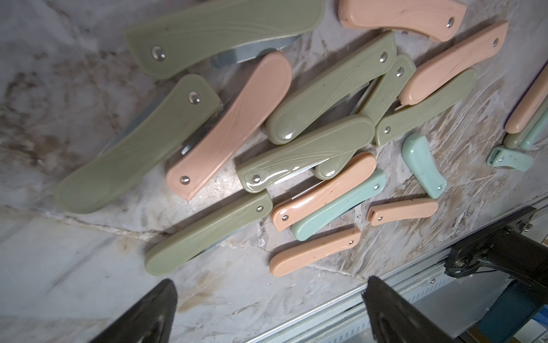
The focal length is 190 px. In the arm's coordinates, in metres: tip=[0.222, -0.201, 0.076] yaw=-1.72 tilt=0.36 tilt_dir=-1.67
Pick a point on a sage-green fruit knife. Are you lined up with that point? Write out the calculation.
Sage-green fruit knife: at (206, 232)
Where the gripper would land: (244, 219)
Offset right in the image ≈ -0.028 m
Offset up in the image ≈ -0.004 m
Image right, in the arm's axes = (cos(yaw), sin(yaw)) = (cos(-1.72), sin(-1.72)) = (-0.149, -0.989)
Image up, in the arm's axes = (-sin(yaw), cos(yaw)) = (0.989, -0.149)
Move = offset right * image right + offset up * image up = -0.028 * (-0.149, -0.989) + (-0.004) * (0.989, -0.149) = (0.000, 0.028) m
Target = tip + move = (0.222, -0.201) + (0.000, 0.028) = (0.222, -0.173) m
Distance to move = sqrt(0.000^2 + 0.028^2) = 0.028 m
Lined up (within 0.02 m)? 0.028 >= 0.02, so no
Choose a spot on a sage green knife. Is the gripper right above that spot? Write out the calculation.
Sage green knife: at (370, 62)
Where the gripper would land: (244, 219)
Offset right in the image ≈ 0.087 m
Offset up in the image ≈ 0.095 m
Image right, in the arm's axes = (cos(yaw), sin(yaw)) = (cos(-1.72), sin(-1.72)) = (-0.149, -0.989)
Image up, in the arm's axes = (-sin(yaw), cos(yaw)) = (0.989, -0.149)
Move = offset right * image right + offset up * image up = 0.087 * (-0.149, -0.989) + 0.095 * (0.989, -0.149) = (0.081, -0.100) m
Target = tip + move = (0.222, -0.201) + (0.081, -0.100) = (0.303, -0.301) m
Distance to move = sqrt(0.081^2 + (-0.100)^2) = 0.129 m
Lined up (within 0.02 m)? 0.129 >= 0.02, so no
